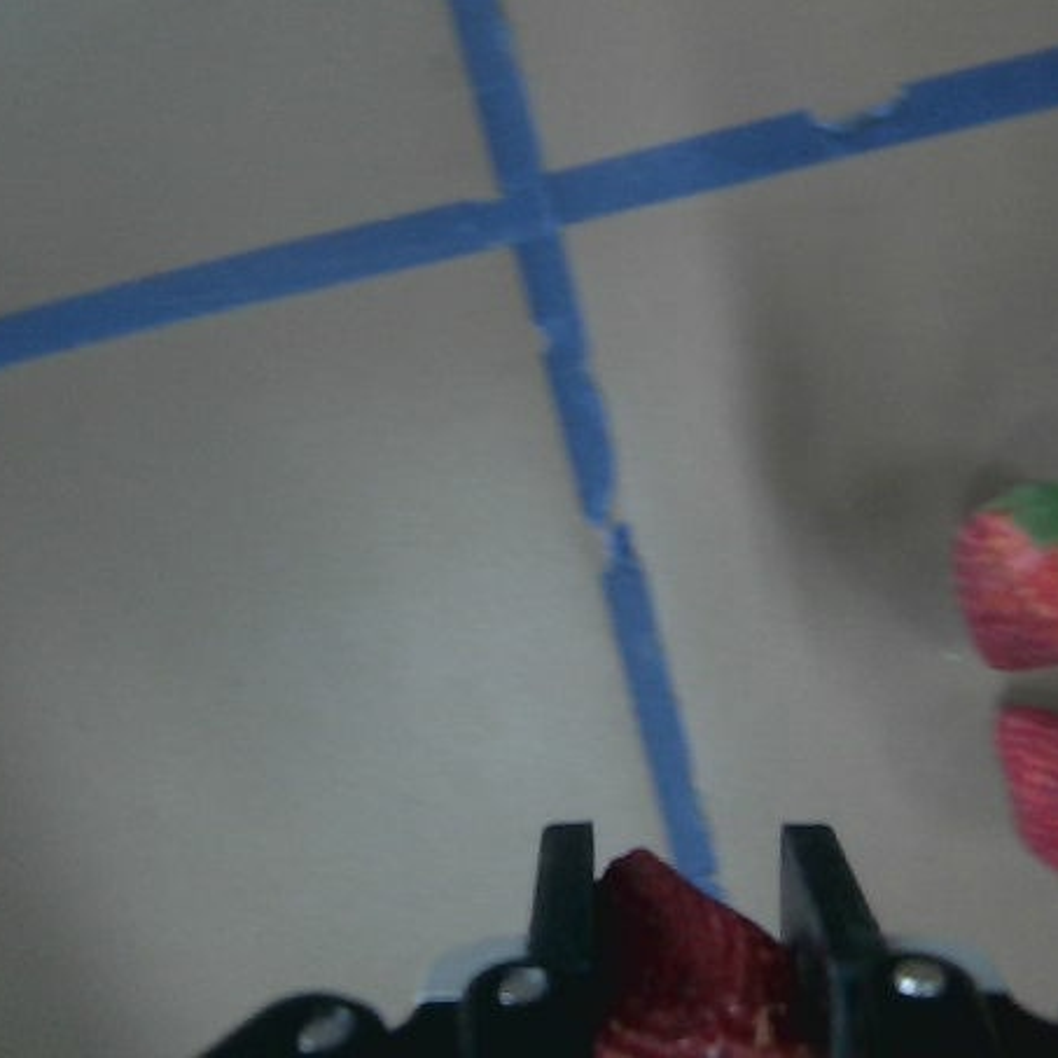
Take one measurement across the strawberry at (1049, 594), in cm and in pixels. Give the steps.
True span ≈ 3.2 cm
Endpoints: (1049, 484), (1049, 664)
Span in the image = 664 - 484 = 180 px
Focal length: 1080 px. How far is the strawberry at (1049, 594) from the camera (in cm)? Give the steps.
Distance = focal length · true span / span in the image = 1080 · 3.2 / 180 = 19.2 cm
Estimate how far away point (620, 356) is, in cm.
20.8
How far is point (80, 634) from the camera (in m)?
0.239
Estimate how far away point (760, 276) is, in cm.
20.2
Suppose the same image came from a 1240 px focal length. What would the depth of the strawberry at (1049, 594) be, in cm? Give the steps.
Distance = focal length · true span / span in the image = 1240 · 3.2 / 180 = 22.0 cm
